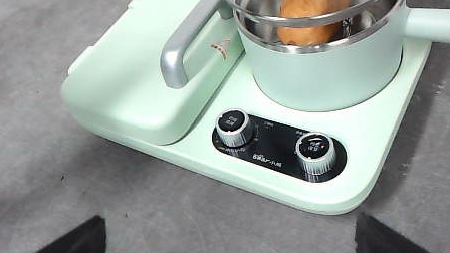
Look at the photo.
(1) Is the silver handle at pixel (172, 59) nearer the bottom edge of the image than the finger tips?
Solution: no
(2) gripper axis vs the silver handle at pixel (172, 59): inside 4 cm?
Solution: no
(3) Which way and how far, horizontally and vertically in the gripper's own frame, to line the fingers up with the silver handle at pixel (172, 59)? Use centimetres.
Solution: left 5.6 cm, down 3.1 cm
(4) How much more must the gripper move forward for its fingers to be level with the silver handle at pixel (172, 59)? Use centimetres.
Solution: 32.7 cm
